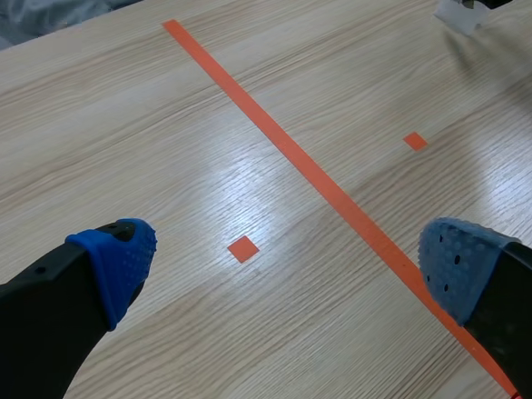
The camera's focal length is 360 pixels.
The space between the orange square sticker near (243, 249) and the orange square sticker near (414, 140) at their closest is 8in.
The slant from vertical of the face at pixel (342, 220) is 90 deg.
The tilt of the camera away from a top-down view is 30 deg.
